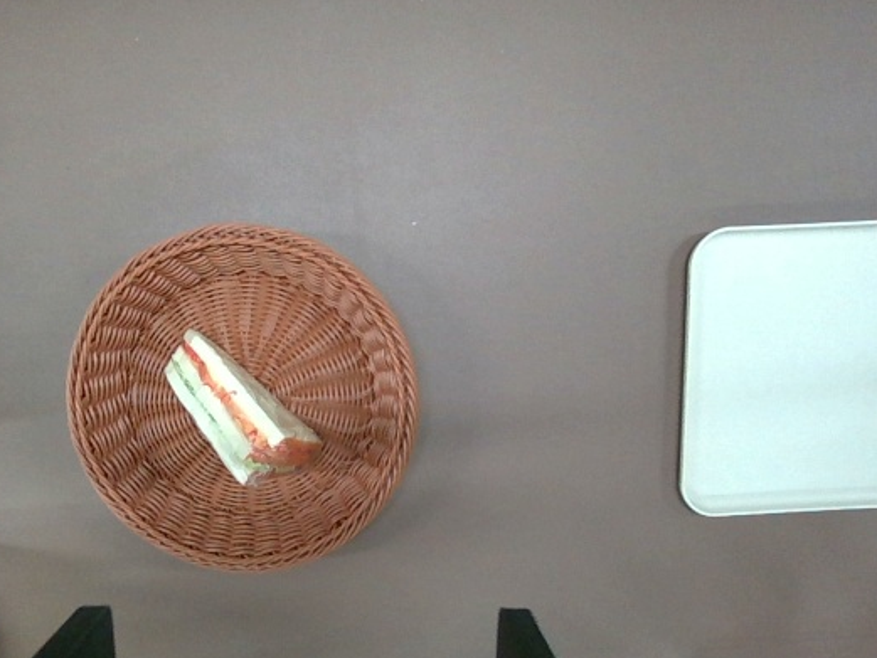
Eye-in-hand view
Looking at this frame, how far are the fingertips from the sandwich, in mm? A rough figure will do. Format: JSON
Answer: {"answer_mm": 347}
